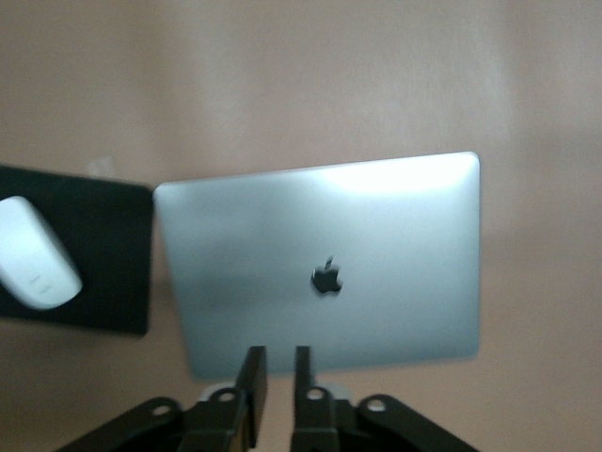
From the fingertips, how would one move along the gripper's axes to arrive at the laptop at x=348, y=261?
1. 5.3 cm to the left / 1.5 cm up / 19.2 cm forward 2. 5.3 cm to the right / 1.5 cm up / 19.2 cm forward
2
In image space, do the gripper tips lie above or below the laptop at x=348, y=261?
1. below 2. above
1
